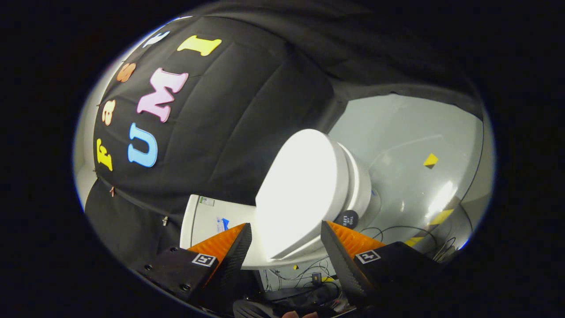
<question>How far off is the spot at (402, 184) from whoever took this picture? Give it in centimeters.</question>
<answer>About 45.7 cm from the camera.</answer>
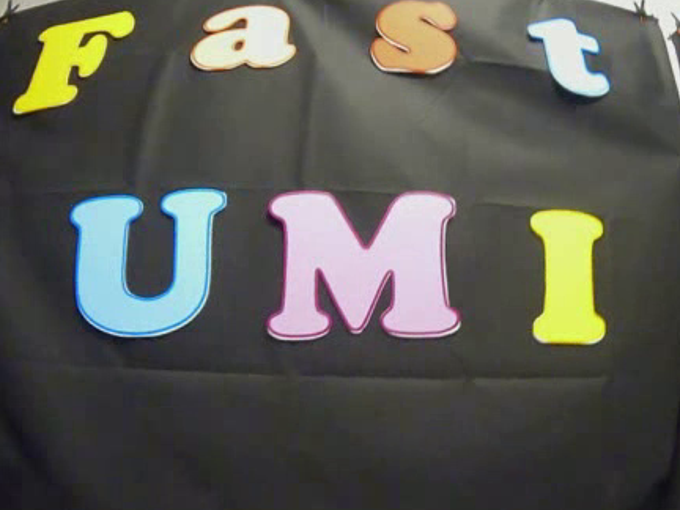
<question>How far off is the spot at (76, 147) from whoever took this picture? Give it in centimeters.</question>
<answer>About 106.6 cm from the camera.</answer>
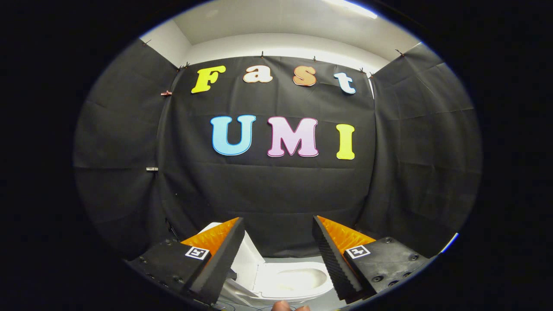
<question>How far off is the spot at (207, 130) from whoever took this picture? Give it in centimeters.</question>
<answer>About 94.4 cm from the camera.</answer>
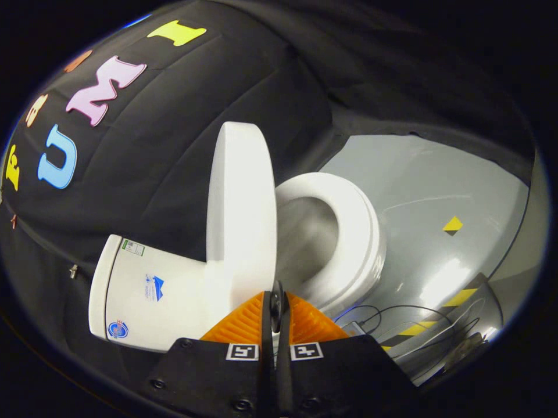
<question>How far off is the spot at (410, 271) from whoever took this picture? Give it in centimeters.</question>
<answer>About 43.9 cm from the camera.</answer>
